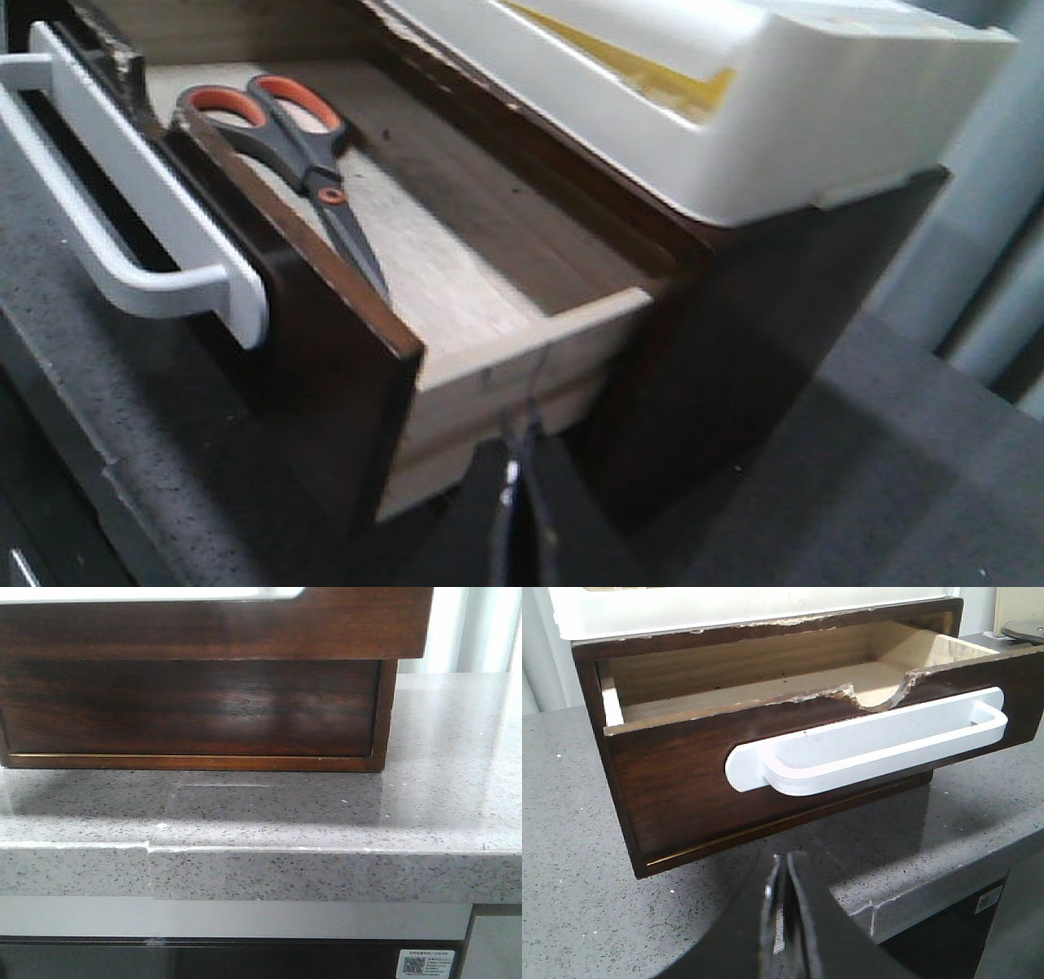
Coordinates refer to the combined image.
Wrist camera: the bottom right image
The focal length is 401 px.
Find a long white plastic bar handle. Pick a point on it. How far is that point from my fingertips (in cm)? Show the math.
Where the fingertips would meet: at (781, 881), depth ≈ 11.6 cm
Long white plastic bar handle: at (872, 746), depth ≈ 25.0 cm
Ahead = object depth - fingertip depth = 25.0 - 11.6 = 13.4 cm
Right of the fingertips ≈ 5.6 cm
Down from the fingertips ≈ -4.5 cm
Distance = sqrt(ahead^2 + right^2 + down^2) = sqrt(13.4^2 + 5.6^2 + (-4.5)^2) = 15.2 cm
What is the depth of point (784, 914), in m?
0.10
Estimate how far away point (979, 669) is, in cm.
26.7
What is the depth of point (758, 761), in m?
0.23
